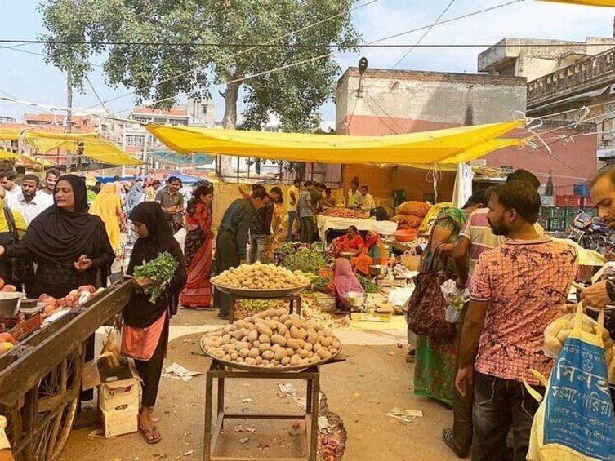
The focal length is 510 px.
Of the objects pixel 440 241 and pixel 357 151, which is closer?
pixel 440 241

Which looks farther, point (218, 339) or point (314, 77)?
point (314, 77)

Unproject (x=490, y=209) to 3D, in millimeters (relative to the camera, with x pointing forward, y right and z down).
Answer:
(2721, 970, -113)

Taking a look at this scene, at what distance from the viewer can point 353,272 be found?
8341 millimetres

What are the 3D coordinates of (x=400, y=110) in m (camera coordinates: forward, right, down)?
(17.03, 3.09, -3.98)

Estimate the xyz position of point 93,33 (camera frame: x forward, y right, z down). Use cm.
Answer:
(1983, -824, -762)

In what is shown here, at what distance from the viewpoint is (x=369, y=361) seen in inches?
233

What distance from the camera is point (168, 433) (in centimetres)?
406

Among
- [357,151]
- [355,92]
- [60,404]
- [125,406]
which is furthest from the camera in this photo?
[355,92]

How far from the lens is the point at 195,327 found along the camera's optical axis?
7057mm

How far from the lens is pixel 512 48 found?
2460 cm

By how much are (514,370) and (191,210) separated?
6162mm

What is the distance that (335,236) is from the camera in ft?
37.7

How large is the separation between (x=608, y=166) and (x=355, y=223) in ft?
28.0

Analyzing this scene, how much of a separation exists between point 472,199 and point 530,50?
23.6 m

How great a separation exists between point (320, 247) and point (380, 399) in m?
5.87

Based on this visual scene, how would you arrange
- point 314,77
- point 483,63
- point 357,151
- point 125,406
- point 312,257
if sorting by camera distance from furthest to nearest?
1. point 483,63
2. point 314,77
3. point 312,257
4. point 357,151
5. point 125,406

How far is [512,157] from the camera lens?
59.0ft

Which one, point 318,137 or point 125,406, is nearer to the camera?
point 125,406

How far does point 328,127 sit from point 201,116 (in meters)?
48.7

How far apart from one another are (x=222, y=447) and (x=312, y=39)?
19.4 metres

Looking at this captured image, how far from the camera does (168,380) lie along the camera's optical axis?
515 centimetres

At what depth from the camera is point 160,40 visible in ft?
63.4
